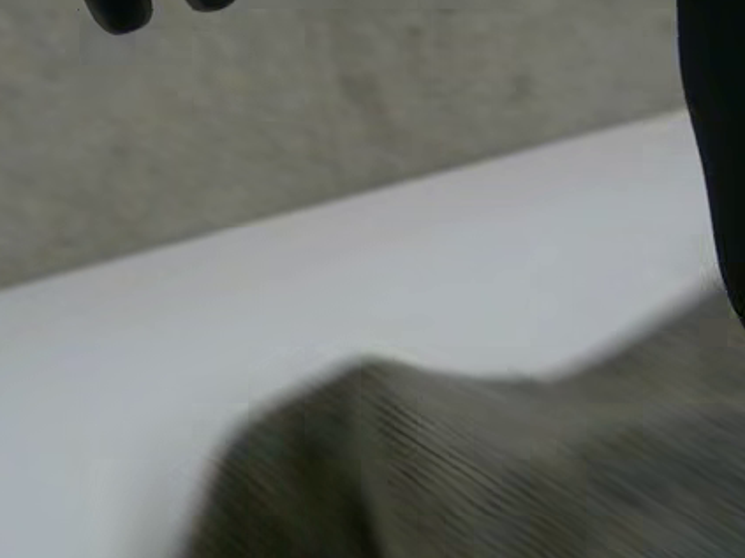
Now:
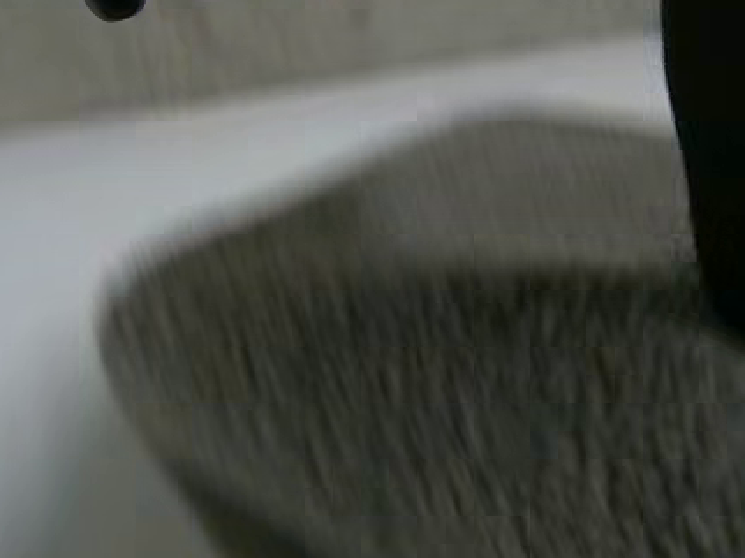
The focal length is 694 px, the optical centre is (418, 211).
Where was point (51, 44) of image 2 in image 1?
[260, 153]
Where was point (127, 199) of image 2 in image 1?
[344, 300]
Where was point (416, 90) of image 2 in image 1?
[580, 161]
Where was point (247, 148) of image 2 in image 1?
[436, 239]
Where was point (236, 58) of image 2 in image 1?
[413, 146]
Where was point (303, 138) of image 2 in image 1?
[484, 224]
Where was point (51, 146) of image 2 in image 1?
[266, 243]
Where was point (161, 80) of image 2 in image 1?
[349, 172]
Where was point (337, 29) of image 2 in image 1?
[501, 108]
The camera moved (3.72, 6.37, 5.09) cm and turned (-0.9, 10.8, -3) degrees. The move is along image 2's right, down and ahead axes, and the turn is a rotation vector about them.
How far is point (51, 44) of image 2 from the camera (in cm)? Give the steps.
Match in image 1: (260, 153)
Lens distortion: small
With the camera's turn undone = (260, 153) rotated by (0.9, -10.8, 3) degrees = (118, 126)
Disparity in y = 126 - 44 = 82 px
Pixels from centre = 126 - 211 = -85 px
Depth = (focal length * move down - pixels from centre * move ahead) / disparity = (694 * 6.37 - (-85) * 5.09) / 82 = (4420.78 - (-432.65)) / 82 = 4853.43 / 82 = 59.2 cm
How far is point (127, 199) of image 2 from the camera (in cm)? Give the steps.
Match in image 1: (344, 300)
Lens distortion: small
With the camera's turn undone = (344, 300) rotated by (0.9, -10.8, 3) degrees = (203, 285)
Disparity in y = 285 - 199 = 86 px
Pixels from centre = 285 - 211 = 74 px
Depth = (focal length * move down - pixels from centre * move ahead) / disparity = (694 * 6.37 - 74 * 5.09) / 86 = (4420.78 - 376.66) / 86 = 4044.12 / 86 = 47.0 cm
